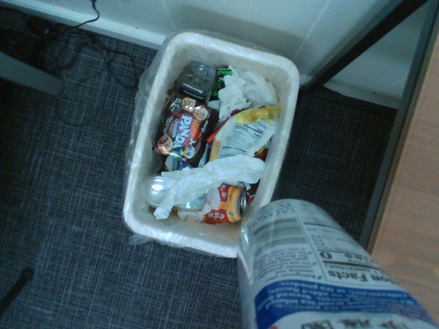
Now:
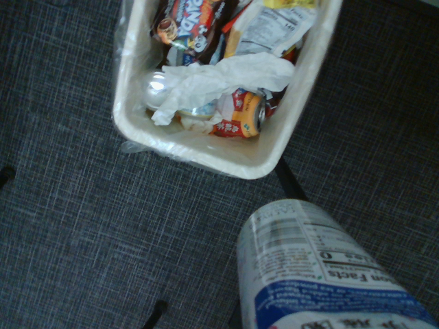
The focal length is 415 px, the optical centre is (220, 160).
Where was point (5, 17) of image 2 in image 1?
[27, 139]
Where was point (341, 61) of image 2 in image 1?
[310, 152]
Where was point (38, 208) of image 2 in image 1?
[54, 305]
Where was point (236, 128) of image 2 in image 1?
[223, 215]
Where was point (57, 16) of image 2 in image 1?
[73, 133]
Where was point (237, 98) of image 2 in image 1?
[222, 191]
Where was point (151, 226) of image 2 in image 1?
[156, 313]
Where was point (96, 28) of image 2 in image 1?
[106, 141]
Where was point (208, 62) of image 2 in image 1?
[197, 165]
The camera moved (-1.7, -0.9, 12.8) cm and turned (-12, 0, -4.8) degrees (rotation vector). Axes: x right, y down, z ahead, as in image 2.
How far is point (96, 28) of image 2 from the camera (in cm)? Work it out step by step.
Same point in image 1: (106, 141)
Lens distortion: small
With the camera's turn undone = (106, 141) rotated by (12, 0, 4.8) degrees = (108, 42)
Parallax in y = 42 - 28 = 14 px
Pixels from centre = 42 - 160 = -118 px
Depth = (focal length · move down - pixels from centre · move ahead) / parallax = (415 · (-0.9) - (-118) · 12.8) / 14 = (-373.5 - (-1510.4)) / 14 = 1136.9 / 14 = 81.2 cm
